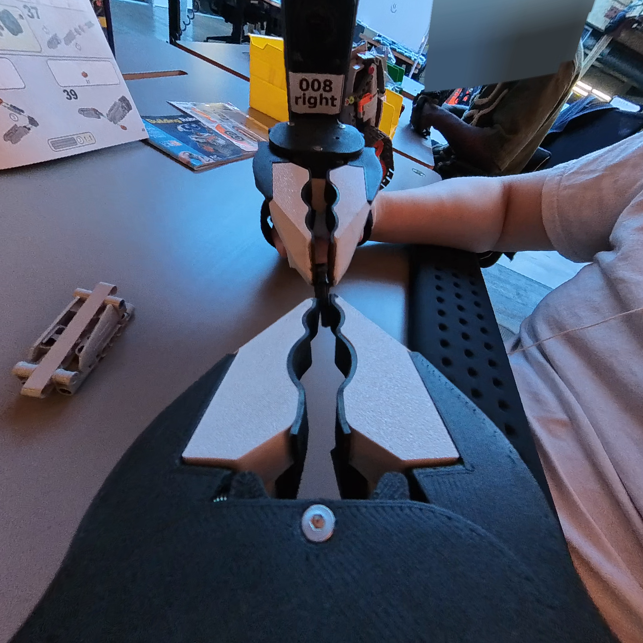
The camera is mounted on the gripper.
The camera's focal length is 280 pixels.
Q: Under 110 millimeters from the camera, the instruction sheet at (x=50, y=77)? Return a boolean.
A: false
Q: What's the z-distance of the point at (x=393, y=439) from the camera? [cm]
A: 6.7 centimeters
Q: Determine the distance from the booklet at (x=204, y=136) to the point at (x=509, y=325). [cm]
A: 189.9 centimeters
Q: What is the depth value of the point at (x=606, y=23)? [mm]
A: 4654 millimeters
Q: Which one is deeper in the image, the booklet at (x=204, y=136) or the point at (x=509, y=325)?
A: the point at (x=509, y=325)
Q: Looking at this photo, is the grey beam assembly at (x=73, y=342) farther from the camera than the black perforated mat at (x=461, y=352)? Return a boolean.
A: false
